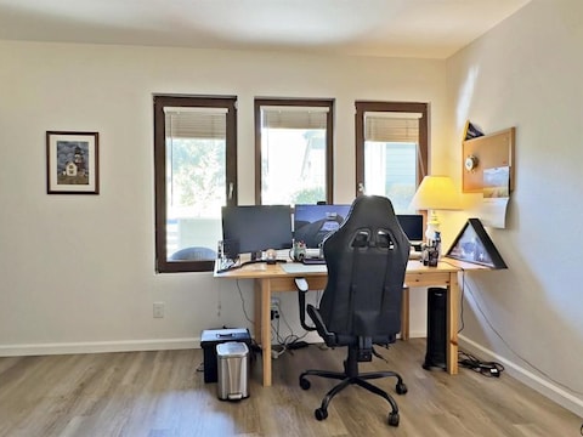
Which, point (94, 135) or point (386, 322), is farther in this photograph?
point (94, 135)

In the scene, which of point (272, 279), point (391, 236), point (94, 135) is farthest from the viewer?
point (94, 135)

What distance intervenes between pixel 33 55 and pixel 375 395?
3.61 metres

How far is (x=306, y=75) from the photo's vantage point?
3.60 meters

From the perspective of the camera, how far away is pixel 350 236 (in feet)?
7.60

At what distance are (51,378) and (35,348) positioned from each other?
1.90ft

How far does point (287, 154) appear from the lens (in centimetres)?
367

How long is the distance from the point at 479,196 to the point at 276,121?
1776 mm

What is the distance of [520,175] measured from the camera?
113 inches

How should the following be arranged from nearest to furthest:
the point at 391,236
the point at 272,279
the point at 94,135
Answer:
the point at 391,236 → the point at 272,279 → the point at 94,135

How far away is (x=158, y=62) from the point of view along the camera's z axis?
3374 millimetres

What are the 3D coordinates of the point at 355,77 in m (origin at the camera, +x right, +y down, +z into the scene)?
(0.56, -1.26, 3.69)

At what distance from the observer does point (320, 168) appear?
12.2 feet

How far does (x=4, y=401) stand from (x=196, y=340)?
4.60 feet

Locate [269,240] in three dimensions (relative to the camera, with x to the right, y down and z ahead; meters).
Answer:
(-0.18, 0.17, 3.17)

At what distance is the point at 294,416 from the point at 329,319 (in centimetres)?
59

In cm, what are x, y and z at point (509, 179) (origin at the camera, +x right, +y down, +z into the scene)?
(152, -28, 295)

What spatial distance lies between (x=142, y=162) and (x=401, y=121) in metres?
2.34

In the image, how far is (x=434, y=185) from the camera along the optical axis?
341 centimetres

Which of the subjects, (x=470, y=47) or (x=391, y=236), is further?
(x=470, y=47)

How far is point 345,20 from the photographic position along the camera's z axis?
2951 mm

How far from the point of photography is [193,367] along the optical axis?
10.0 feet

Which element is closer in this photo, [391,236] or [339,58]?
[391,236]
